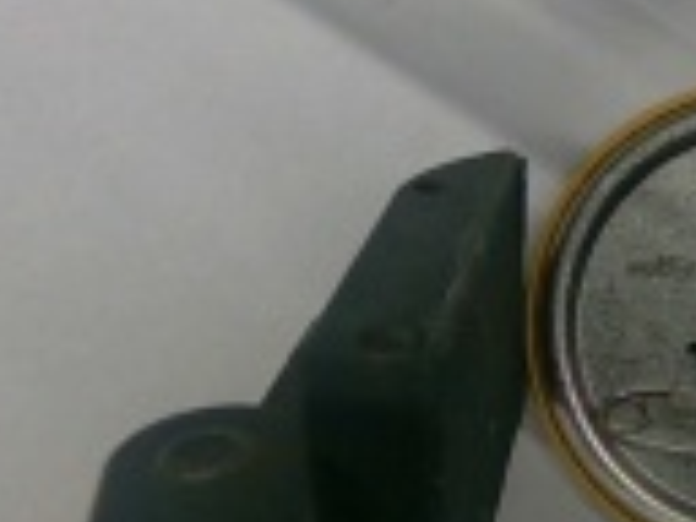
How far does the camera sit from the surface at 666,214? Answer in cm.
8.8 cm
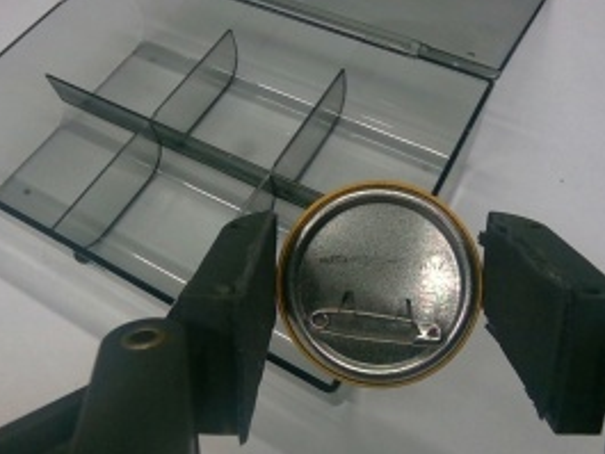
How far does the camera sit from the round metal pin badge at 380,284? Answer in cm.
9.5 cm
